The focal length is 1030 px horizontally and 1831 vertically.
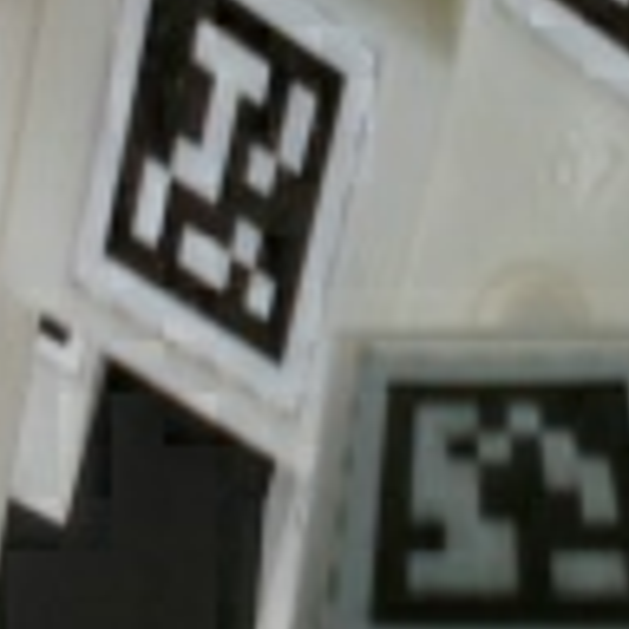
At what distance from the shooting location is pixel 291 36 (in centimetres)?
10.6

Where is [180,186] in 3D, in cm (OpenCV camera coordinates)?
(-1.4, -0.8, 11.0)

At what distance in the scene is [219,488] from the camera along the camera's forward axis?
231mm

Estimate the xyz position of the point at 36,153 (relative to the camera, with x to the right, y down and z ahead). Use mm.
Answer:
(-29, -9, 111)

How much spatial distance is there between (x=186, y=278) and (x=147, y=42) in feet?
0.05

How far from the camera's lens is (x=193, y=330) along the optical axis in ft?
0.37

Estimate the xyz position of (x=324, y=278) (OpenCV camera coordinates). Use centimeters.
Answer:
(0.1, -0.2, 11.1)

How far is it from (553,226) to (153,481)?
0.14 meters

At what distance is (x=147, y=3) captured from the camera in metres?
0.11

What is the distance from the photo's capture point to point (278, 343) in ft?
0.37

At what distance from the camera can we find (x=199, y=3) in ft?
0.35

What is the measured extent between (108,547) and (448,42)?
0.490 ft

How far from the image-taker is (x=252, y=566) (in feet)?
0.77

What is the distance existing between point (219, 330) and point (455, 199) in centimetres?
2.7

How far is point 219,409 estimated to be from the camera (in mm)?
115

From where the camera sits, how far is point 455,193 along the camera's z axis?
10.7 cm
